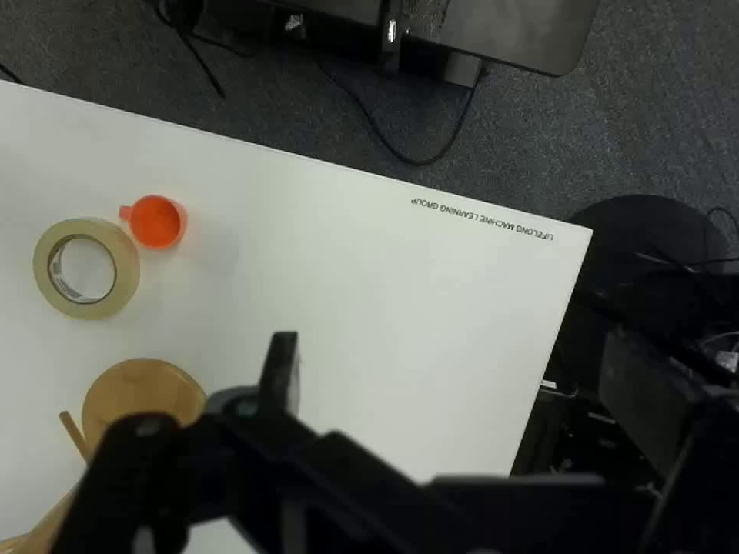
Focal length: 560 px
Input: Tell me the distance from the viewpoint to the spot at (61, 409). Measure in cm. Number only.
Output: 66.6
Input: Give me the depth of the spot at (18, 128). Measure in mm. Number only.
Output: 616
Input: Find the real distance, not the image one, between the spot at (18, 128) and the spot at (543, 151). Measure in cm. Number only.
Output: 109.1
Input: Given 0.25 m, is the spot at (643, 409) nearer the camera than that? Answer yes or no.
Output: Yes
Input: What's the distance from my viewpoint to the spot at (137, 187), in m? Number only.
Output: 0.623
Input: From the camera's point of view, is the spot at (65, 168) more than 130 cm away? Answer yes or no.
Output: No
